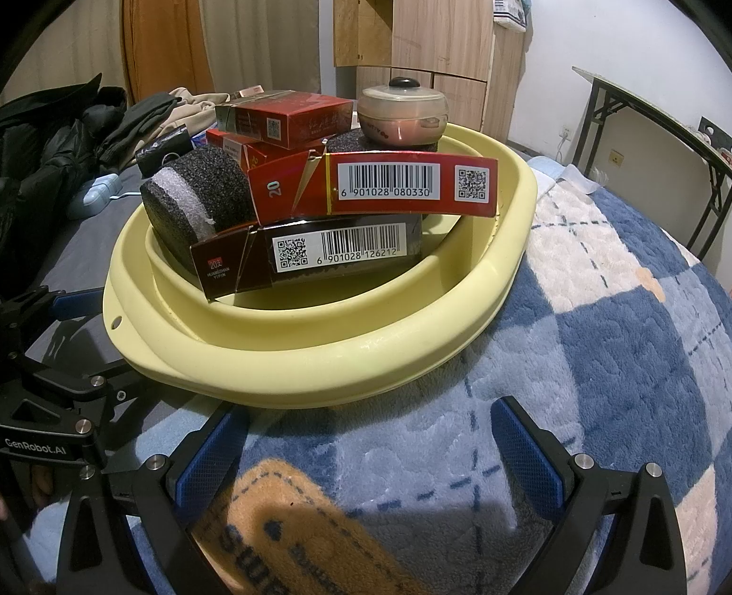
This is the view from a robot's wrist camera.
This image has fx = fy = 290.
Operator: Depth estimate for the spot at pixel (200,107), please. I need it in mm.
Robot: Approx. 408 mm.
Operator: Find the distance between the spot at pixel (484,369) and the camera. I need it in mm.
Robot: Approx. 123 mm.
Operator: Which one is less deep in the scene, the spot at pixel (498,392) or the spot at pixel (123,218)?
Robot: The spot at pixel (498,392).
